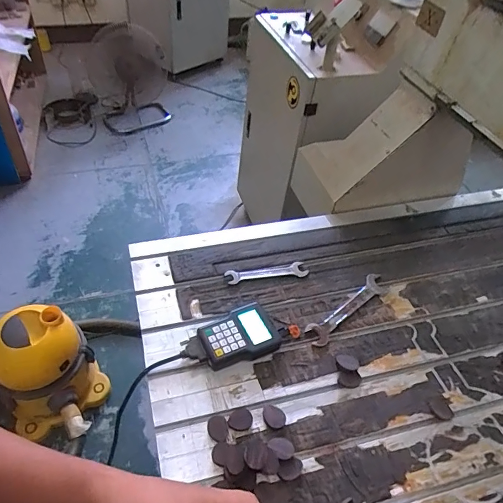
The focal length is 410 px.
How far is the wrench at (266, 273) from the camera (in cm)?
94.5
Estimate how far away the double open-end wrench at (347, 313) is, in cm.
89.3
